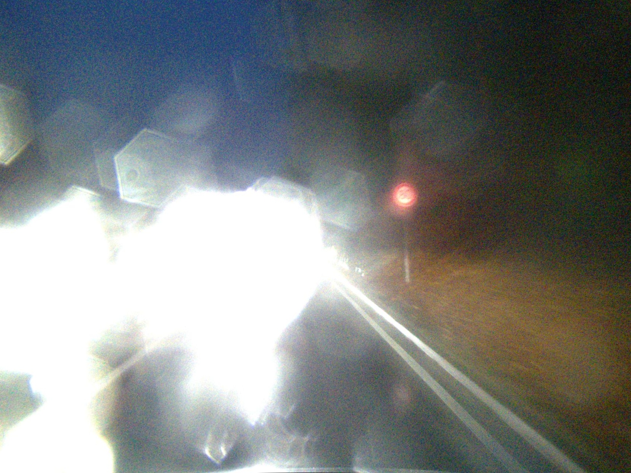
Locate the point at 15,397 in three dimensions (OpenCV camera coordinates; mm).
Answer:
(-3323, 1697, 7017)

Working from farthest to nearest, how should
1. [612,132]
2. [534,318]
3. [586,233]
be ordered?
[612,132]
[586,233]
[534,318]

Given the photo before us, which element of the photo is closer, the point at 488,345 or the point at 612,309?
the point at 612,309

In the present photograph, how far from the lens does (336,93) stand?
2392 cm

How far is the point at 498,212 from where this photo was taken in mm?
17153

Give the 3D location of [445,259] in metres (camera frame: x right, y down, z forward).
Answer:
(3.52, 0.58, 17.34)

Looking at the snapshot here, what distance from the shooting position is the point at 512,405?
5741 mm

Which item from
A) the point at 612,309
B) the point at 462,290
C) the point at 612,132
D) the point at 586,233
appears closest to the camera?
the point at 612,309

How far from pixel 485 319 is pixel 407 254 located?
11090mm

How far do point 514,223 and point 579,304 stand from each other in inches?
273

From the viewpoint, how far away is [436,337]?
9.07 metres

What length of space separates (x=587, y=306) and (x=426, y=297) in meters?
6.13

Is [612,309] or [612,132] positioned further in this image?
[612,132]

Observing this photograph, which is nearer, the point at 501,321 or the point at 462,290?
the point at 501,321

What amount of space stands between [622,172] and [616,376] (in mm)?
6954

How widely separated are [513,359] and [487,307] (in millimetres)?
3270

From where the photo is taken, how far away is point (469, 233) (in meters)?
18.1

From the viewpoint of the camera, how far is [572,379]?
633 centimetres

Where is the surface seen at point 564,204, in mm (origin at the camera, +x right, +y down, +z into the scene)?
(5170, -634, 13244)

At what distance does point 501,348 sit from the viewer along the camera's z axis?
8.16 m

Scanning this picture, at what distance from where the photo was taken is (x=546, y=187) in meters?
15.5

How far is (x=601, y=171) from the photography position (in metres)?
13.0

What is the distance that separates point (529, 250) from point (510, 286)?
1.26 metres
